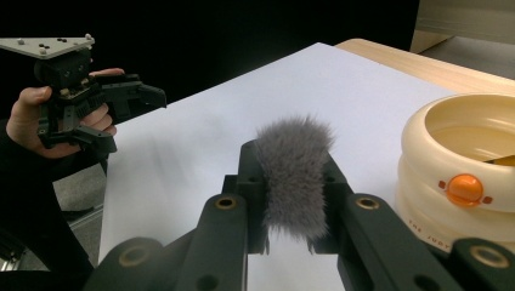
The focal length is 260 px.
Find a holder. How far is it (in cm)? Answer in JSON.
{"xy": [462, 164], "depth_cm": 15.8}
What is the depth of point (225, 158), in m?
0.375
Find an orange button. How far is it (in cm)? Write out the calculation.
Position in the image: (465, 189)
Edges: (464, 173), (464, 206)
Span in pixels = 206 - 173 = 33 px
True span ≈ 2.1 cm
Depth = focal length · true span / span in pixels = 260 · 2.1 / 33 = 16.5 cm
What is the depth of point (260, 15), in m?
0.821
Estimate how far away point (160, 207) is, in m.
0.331
